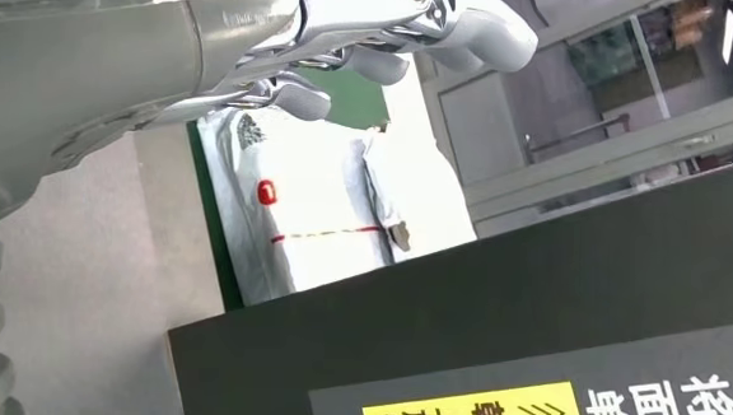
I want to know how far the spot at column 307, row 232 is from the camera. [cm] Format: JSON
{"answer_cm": 39.0}

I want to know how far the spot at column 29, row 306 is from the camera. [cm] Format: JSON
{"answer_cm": 23.8}

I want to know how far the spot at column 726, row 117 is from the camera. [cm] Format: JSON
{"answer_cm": 202.1}

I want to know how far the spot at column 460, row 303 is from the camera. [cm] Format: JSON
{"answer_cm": 20.5}

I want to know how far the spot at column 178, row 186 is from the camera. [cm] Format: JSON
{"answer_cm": 33.7}

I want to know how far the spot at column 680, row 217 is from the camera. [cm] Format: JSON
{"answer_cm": 16.6}

